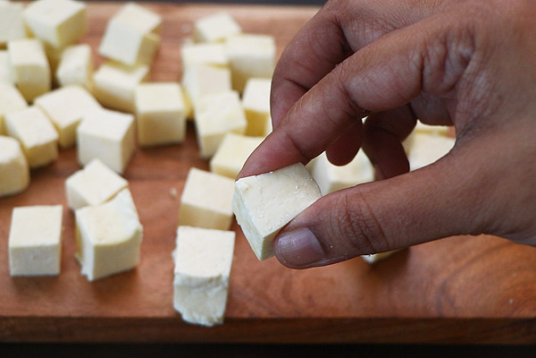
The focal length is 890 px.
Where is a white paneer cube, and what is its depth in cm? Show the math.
Pixel: (202, 274)
Edges: (199, 324), (204, 228)
Size in the image = √((204 - 199)² + (324 - 228)²) = 96 px
Actual size ≈ 2.9 cm
Depth = focal length · actual size / size in the image = 890 · 2.9 / 96 = 26.9 cm
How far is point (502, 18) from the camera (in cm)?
20.1
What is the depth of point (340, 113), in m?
0.22
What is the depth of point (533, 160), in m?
0.20
